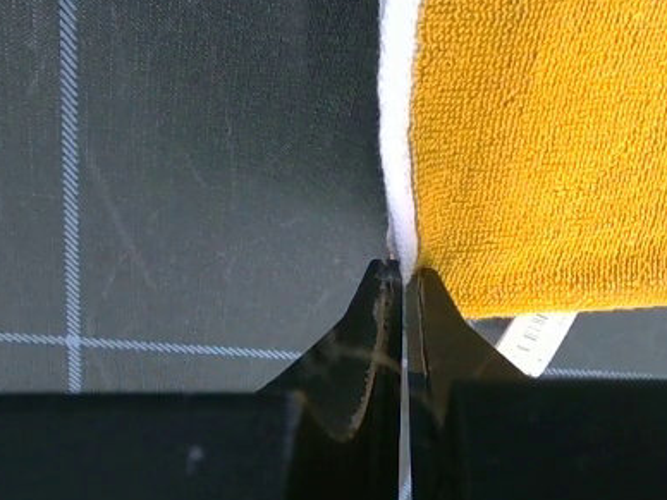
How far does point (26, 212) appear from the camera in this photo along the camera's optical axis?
0.530 feet

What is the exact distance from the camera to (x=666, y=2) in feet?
0.385

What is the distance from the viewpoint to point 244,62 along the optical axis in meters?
0.142

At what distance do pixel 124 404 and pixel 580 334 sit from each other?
0.181 m

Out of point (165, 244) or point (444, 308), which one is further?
point (165, 244)

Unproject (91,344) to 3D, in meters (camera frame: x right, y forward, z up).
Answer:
(-0.062, 0.187, -0.024)

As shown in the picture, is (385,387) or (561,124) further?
(561,124)

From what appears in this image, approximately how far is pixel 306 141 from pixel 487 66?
47 mm

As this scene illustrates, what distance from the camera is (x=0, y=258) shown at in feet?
0.554

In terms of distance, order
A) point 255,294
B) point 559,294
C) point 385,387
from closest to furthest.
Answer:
point 385,387
point 559,294
point 255,294

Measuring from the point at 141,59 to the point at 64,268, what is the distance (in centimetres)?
5.9

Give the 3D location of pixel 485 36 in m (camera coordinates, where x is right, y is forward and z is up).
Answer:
(0.028, 0.121, 0.040)

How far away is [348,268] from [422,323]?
2.73 inches

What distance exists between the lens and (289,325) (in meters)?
0.187

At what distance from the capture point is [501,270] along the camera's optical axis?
0.155 metres

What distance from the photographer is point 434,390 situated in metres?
0.081

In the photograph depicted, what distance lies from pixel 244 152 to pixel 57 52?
0.138 ft

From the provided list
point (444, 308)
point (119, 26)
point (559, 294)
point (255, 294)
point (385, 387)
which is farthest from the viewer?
point (255, 294)

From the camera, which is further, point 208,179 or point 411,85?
point 208,179

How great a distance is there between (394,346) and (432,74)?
0.176 ft

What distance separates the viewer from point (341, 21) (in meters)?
0.137

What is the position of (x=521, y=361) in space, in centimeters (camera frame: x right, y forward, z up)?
(5.4, 19.1, -3.2)

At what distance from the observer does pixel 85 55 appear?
14.0 cm
